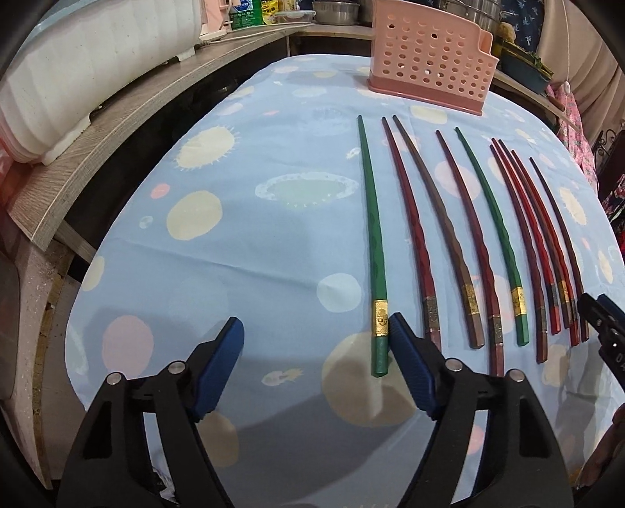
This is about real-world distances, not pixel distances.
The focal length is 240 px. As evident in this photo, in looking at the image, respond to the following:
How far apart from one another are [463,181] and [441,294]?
110mm

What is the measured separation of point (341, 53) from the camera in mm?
571

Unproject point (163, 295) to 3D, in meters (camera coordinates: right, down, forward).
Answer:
(-0.096, 0.027, 0.131)

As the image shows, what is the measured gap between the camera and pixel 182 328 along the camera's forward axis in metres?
0.120

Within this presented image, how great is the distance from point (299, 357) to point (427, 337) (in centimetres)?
6.9

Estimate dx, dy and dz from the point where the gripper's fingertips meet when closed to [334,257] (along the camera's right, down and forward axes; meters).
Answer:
(0.013, -0.033, 0.011)

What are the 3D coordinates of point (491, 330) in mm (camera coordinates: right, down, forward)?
(107, 46, 110)

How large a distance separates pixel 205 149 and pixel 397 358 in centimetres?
23.6

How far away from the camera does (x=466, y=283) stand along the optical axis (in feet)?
0.414

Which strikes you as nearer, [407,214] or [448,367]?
[448,367]

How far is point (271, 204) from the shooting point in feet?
0.537

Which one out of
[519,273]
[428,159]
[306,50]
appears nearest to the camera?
[519,273]

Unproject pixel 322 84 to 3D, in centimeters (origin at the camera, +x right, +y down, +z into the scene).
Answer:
(1.2, -23.9, 28.0)

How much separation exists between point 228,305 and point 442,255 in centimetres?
13.5

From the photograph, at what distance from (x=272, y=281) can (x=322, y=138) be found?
0.143 meters

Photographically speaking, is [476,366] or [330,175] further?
[330,175]

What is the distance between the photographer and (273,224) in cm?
15.5

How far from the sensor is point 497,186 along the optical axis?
0.565ft

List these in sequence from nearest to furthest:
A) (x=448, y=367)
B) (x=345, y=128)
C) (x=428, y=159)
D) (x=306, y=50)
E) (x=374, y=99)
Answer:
(x=448, y=367), (x=428, y=159), (x=345, y=128), (x=374, y=99), (x=306, y=50)

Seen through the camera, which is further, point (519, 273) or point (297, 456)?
point (519, 273)

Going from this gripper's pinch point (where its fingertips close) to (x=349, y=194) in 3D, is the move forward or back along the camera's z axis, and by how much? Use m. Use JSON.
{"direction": "forward", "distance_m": 0.036}

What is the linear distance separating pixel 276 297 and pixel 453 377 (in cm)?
9.7

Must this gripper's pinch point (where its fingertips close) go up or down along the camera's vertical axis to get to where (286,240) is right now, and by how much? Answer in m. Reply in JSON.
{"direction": "up", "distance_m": 0.043}

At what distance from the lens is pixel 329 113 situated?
0.752 feet

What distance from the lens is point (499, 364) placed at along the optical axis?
98 mm

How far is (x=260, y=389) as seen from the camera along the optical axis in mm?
104

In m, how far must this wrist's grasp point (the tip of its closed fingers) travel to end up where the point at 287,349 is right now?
0.024
